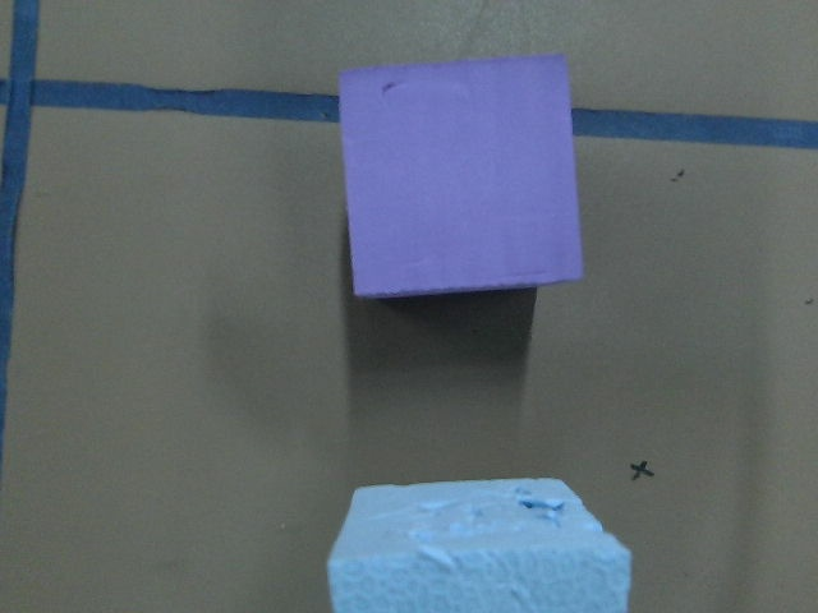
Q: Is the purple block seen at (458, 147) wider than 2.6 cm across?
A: Yep.
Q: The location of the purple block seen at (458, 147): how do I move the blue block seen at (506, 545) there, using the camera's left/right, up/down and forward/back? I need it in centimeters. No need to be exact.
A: left: 1, then up: 9, then forward: 4
